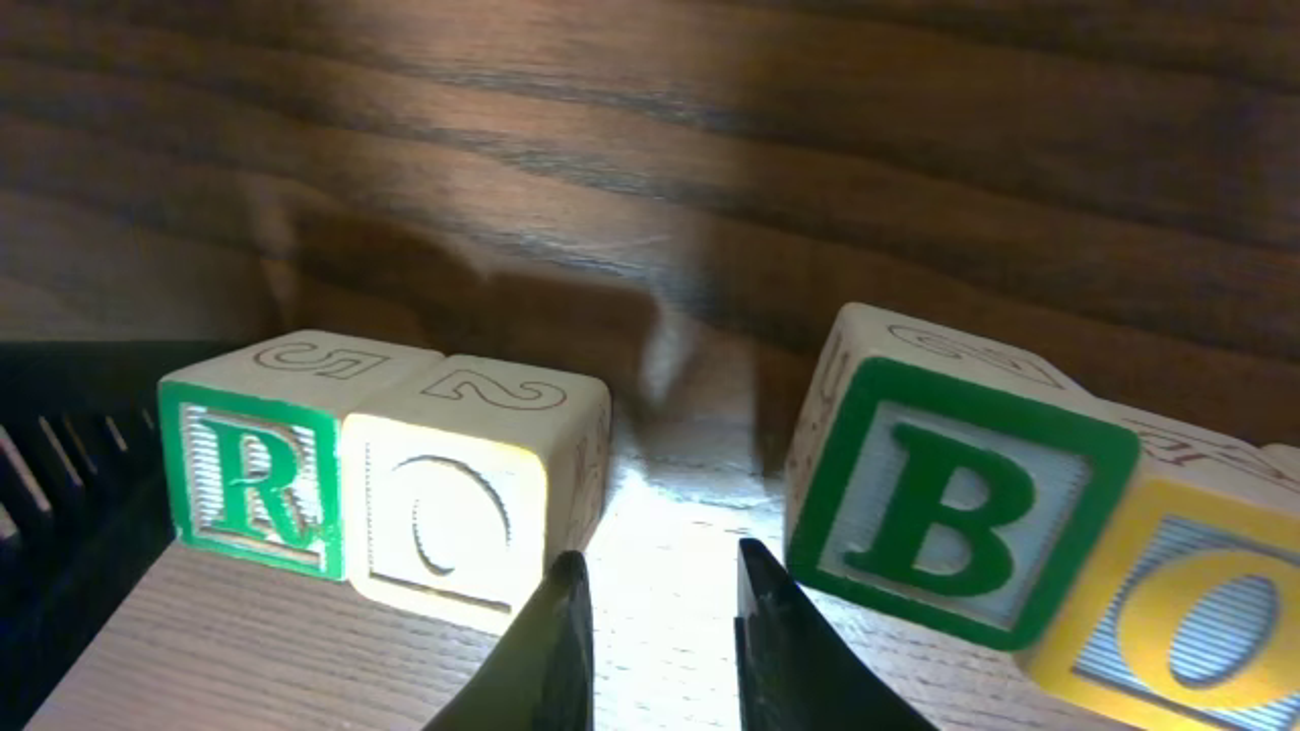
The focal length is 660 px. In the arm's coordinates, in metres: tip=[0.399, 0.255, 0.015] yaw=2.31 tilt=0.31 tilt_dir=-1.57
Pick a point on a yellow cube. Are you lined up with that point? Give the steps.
Yellow cube: at (1166, 648)
Spot straight below the gripper: (672, 533)
Gap right in the image: about 0.062 m
Gap up in the image: about 0.009 m (measured in the arm's xy plane; from this camera angle, the point appears below the landing spot)
Image right, in the arm's axes = (cos(yaw), sin(yaw)) = (cos(2.31), sin(2.31)) = (-0.674, 0.739)
Image up, in the arm's axes = (-sin(yaw), cos(yaw)) = (-0.739, -0.674)
Move = gap right * image right + gap up * image up = 0.062 * (-0.674, 0.739) + 0.009 * (-0.739, -0.674) = (-0.048, 0.040) m
Target = tip + move = (0.399, 0.255) + (-0.048, 0.040) = (0.351, 0.295) m
Distance to move = sqrt((-0.048)^2 + 0.040^2) = 0.062 m
Lined up (within 0.02 m)? 0.062 >= 0.02, so no
